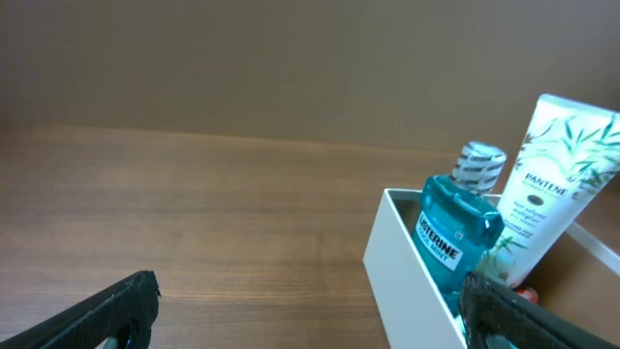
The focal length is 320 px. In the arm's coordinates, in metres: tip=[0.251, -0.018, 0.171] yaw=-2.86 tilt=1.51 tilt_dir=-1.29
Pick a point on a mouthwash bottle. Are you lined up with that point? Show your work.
Mouthwash bottle: at (459, 226)
Where the gripper would land, going straight down: below the picture
Offset right in the picture ≈ 0.130 m
Offset up in the picture ≈ 0.134 m
Picture right, in the arm's axes = (cos(yaw), sin(yaw)) = (cos(-2.86), sin(-2.86)) = (-0.961, -0.278)
Picture up, in the arm's axes = (-sin(yaw), cos(yaw)) = (0.278, -0.961)
Move = offset right * picture right + offset up * picture up = 0.130 * (-0.961, -0.278) + 0.134 * (0.278, -0.961) = (-0.088, -0.165) m
Target = tip + move = (0.251, -0.018) + (-0.088, -0.165) = (0.163, -0.183) m
Length of the move = sqrt((-0.088)^2 + (-0.165)^2) = 0.187 m
Lined up (within 0.02 m)? 0.187 >= 0.02, so no
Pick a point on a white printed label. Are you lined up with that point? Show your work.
White printed label: at (444, 251)
Where the gripper would land, going straight down: below the picture
Offset right in the picture ≈ 0.129 m
Offset up in the picture ≈ 0.137 m
Picture right, in the arm's axes = (cos(yaw), sin(yaw)) = (cos(-2.86), sin(-2.86)) = (-0.961, -0.278)
Picture up, in the arm's axes = (-sin(yaw), cos(yaw)) = (0.278, -0.961)
Move = offset right * picture right + offset up * picture up = 0.129 * (-0.961, -0.278) + 0.137 * (0.278, -0.961) = (-0.086, -0.168) m
Target = tip + move = (0.251, -0.018) + (-0.086, -0.168) = (0.165, -0.186) m
Length of the move = sqrt((-0.086)^2 + (-0.168)^2) = 0.189 m
Lined up (within 0.02 m)? 0.189 >= 0.02, so no
